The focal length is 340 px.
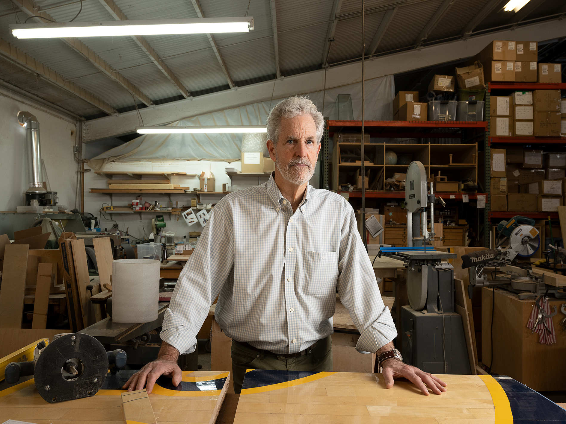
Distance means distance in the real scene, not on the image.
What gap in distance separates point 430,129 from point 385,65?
5.27 feet

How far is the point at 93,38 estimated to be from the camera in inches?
168

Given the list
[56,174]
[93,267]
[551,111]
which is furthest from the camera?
[56,174]

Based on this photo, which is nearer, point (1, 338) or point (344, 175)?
point (1, 338)

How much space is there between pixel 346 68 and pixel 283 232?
6.04m

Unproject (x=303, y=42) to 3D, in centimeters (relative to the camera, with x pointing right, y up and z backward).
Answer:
(33, 274, -557)

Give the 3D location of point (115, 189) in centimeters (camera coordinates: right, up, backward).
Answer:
(-312, 42, -639)

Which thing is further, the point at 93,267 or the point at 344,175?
the point at 344,175

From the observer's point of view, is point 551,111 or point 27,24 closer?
point 27,24

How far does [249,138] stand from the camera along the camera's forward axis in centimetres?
623

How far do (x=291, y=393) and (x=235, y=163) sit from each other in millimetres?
5868

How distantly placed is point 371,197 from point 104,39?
4.21m

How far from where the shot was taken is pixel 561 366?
252 centimetres

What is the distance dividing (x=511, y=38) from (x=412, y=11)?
2475mm

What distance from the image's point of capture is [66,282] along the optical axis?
8.11ft

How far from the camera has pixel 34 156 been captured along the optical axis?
5222 mm

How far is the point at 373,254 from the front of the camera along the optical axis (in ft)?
10.9

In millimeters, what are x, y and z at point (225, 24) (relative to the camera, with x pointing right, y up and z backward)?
(-494, 1606, -2938)

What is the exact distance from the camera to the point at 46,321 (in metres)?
2.72

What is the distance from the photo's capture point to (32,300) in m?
2.80

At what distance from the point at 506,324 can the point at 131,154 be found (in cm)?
633

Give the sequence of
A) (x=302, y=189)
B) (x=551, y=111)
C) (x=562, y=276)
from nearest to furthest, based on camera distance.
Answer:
(x=302, y=189) → (x=562, y=276) → (x=551, y=111)

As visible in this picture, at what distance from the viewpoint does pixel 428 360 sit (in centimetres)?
237
